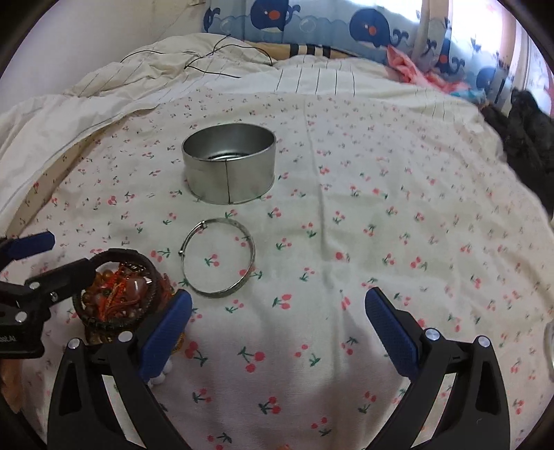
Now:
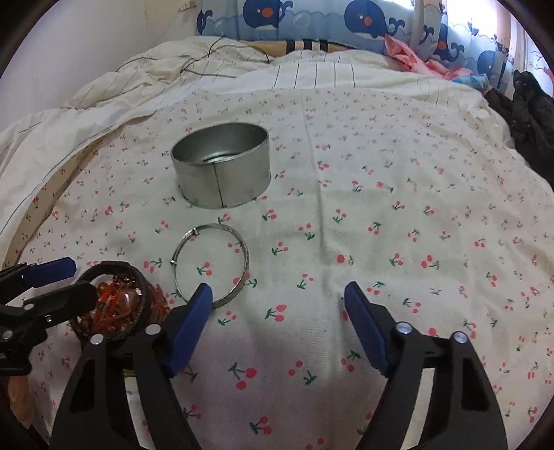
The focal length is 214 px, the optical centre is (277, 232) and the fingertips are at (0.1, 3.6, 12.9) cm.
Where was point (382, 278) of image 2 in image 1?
[376, 274]
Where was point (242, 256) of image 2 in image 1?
[248, 249]
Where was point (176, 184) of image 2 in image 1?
[183, 178]
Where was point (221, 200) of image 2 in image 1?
[228, 197]
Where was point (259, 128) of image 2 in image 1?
[266, 130]
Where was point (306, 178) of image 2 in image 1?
[308, 181]
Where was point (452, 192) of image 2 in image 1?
[442, 201]
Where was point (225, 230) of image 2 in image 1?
[232, 224]
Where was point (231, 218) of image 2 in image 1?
[237, 213]
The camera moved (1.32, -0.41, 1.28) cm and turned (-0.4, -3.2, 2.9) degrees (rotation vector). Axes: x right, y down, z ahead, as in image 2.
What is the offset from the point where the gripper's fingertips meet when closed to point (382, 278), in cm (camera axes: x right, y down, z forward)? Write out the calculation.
Same point in image 1: (376, 274)
Lens distortion: too large to triangulate
Depth ≈ 13.9 cm
Right of the camera ≈ 7.6 cm
Down from the camera ≈ 3.3 cm
From the fingertips = (right, down, depth) - fingertips = (7.6, 3.3, 13.9) - (0.1, 3.6, 12.9) = (7.5, -0.3, 1.0) cm
Is that point where the fingertips would close? no
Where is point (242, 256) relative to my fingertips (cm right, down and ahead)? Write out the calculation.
Same point in image 1: (248, 249)
Lens distortion: small
Without the rotation = (248, 249) rotated by (0.4, 3.2, -2.9) degrees = (261, 249)
Disparity in x = 261 - 242 = 19 px
Pixels from centre = 261 - 277 = -16 px
Depth = (focal length · move right - pixels from centre · move ahead) / disparity = (214 · 1.32 - (-16) · 1.28) / 19 = (282.48 - (-20.48)) / 19 = 302.96 / 19 = 15.9 cm
Right of the camera = (x - centre x) · depth / focal length = (242 - 277) · 15.9 / 214 = -2.6 cm
Down from the camera = (y - centre y) · depth / focal length = (256 - 232) · 15.9 / 214 = 1.8 cm
From the fingertips = (right, down, depth) - fingertips = (-2.6, 1.8, 15.9) - (0.1, 3.6, 12.9) = (-2.7, -1.8, 3.0) cm
Is that point where the fingertips would close? no
